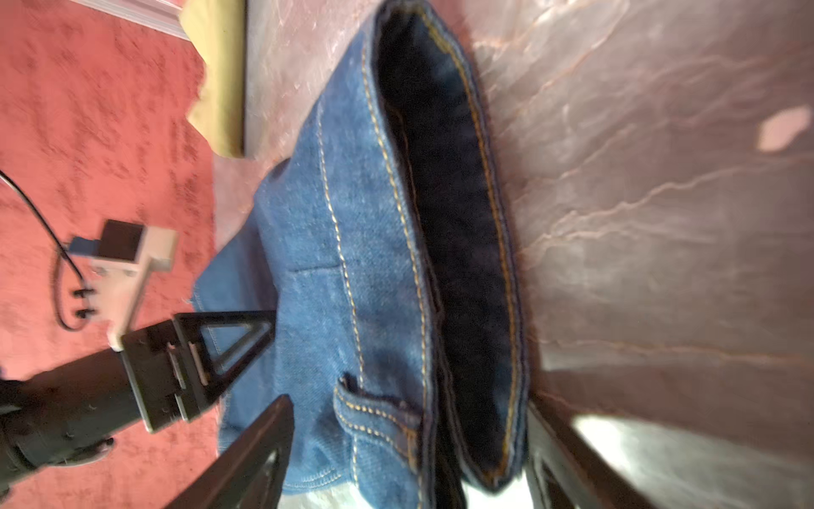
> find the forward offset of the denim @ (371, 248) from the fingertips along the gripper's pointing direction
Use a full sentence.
The forward offset of the denim @ (371, 248) from the gripper's fingertips along the gripper's pointing direction is 2.6 centimeters.
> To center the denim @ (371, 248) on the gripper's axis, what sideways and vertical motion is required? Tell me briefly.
Shift 1.1 centimeters left and 4.4 centimeters up.
